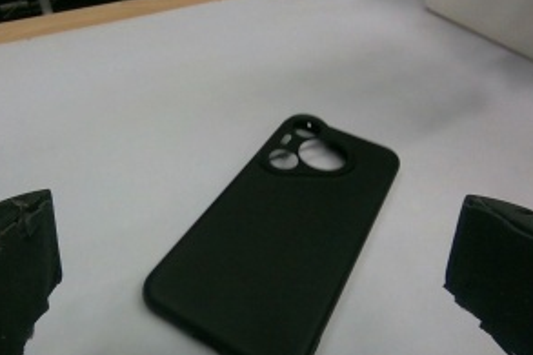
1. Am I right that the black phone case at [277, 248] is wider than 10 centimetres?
No.
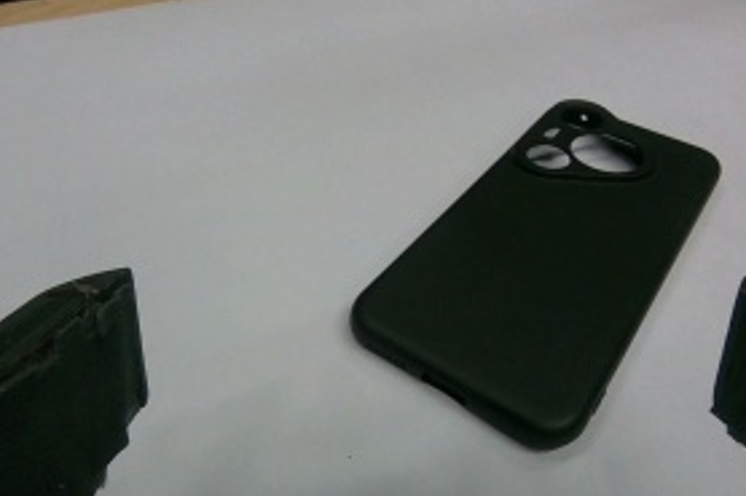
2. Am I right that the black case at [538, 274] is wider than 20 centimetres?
No.
